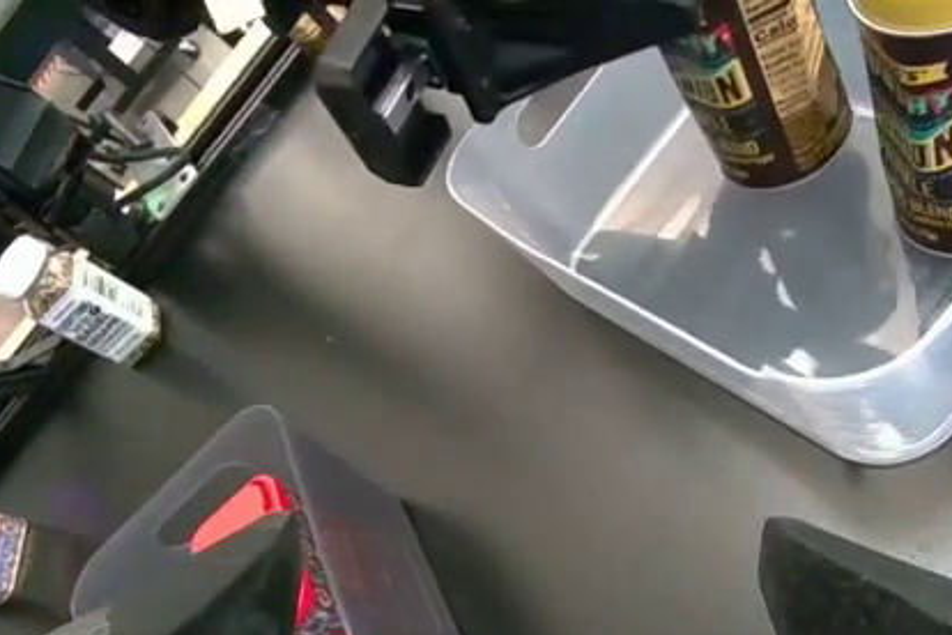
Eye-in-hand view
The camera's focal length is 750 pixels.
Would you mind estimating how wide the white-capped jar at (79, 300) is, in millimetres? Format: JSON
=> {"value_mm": 56}
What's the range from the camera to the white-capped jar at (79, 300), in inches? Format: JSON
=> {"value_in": 20.6}
